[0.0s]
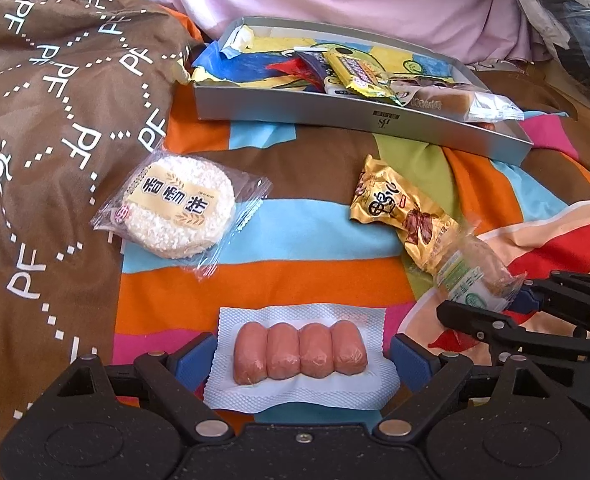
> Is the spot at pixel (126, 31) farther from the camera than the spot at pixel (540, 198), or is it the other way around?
spot at pixel (540, 198)
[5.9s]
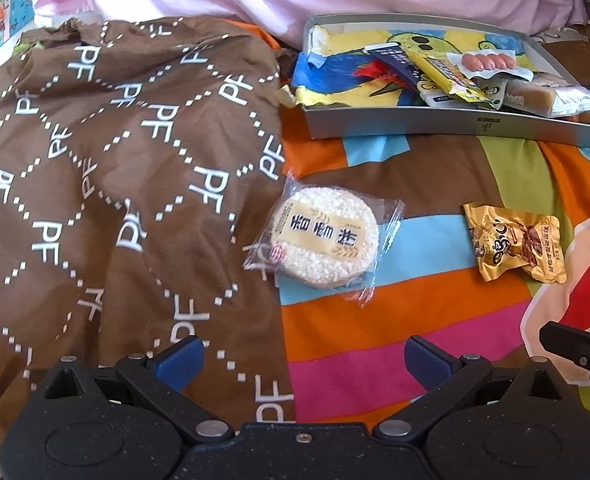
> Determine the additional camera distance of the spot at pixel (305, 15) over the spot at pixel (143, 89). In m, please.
0.124
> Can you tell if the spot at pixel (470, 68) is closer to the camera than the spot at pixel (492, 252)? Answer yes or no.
no
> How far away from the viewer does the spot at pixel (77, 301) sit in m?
0.174
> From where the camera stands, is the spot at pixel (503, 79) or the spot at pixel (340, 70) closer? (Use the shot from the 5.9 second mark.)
spot at pixel (503, 79)
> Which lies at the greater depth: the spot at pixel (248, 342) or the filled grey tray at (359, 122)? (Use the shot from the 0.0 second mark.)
filled grey tray at (359, 122)
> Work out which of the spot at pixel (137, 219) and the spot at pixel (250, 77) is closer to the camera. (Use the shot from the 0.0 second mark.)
spot at pixel (137, 219)
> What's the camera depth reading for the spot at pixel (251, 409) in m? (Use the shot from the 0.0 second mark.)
0.112
